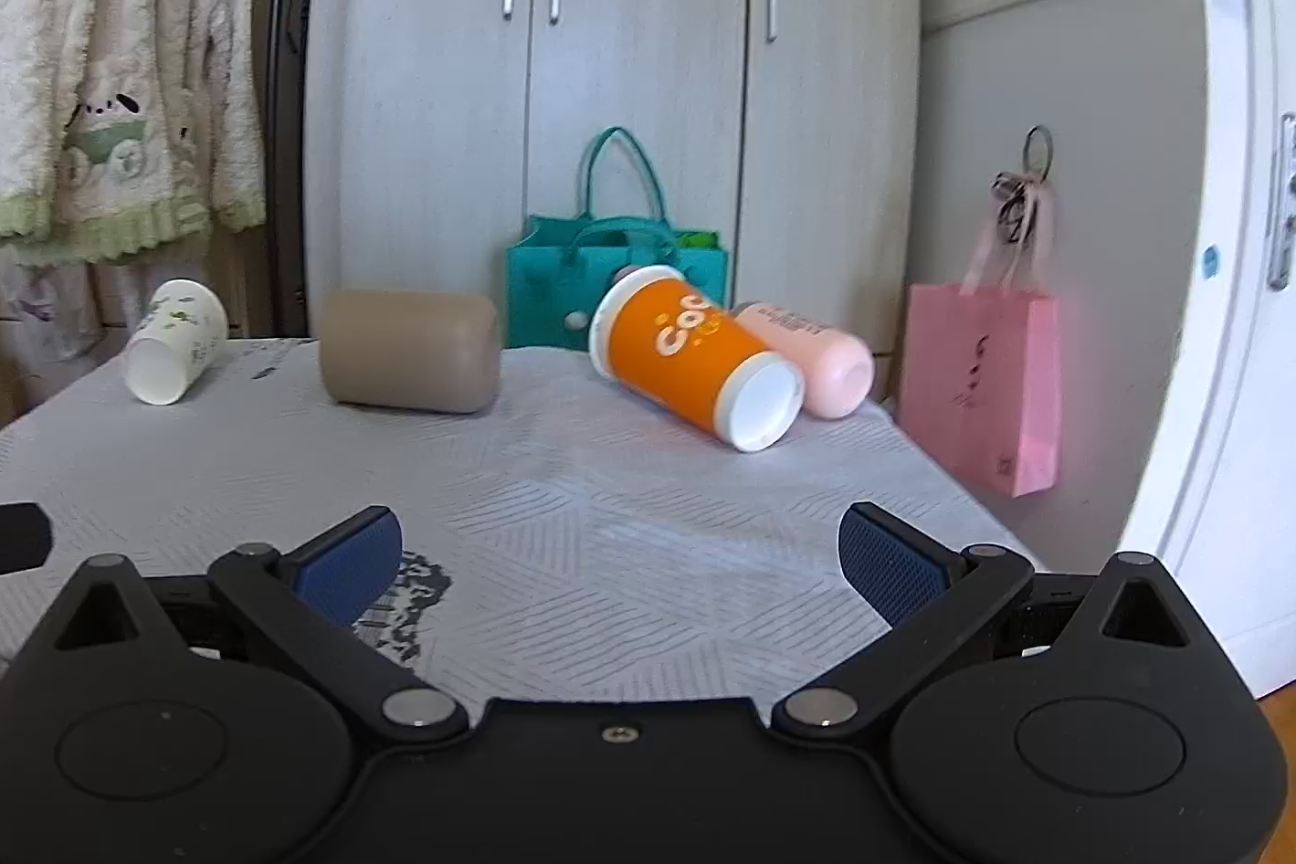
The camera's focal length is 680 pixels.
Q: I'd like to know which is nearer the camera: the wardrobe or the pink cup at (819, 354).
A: The pink cup.
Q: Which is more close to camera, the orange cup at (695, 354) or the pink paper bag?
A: The orange cup.
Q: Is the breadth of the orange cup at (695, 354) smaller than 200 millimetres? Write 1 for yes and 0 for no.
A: 1
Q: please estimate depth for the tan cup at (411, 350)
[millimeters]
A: 395 millimetres.
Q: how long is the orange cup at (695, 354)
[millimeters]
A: 154 millimetres.
